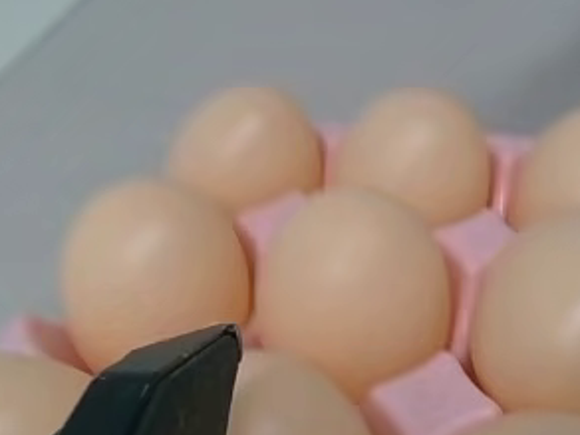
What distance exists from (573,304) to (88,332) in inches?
3.58

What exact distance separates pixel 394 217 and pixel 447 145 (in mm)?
35

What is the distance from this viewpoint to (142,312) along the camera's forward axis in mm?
156

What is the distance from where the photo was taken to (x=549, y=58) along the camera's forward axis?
0.272 meters

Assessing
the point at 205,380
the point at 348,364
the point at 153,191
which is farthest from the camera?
the point at 153,191

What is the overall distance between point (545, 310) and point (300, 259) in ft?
0.150

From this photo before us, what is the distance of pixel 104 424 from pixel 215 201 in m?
0.112

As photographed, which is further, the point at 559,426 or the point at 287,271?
the point at 287,271

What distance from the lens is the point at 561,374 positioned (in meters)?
0.117

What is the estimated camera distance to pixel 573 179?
0.161 meters

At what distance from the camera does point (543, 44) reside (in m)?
0.280

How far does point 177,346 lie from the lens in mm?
94

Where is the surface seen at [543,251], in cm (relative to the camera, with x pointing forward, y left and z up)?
(13.1, -4.4, -0.6)

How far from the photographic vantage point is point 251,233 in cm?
17.4

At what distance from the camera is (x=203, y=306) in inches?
6.17

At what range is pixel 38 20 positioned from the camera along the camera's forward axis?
1.219 ft

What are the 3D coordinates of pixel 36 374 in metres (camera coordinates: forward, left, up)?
(0.139, 0.042, -0.027)

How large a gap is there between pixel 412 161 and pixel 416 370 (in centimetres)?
5.8

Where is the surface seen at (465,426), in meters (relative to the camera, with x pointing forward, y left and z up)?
(0.123, -0.029, -0.034)

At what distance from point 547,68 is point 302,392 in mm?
188

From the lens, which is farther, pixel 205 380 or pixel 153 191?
pixel 153 191

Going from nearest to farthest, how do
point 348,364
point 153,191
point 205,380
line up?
point 205,380, point 348,364, point 153,191
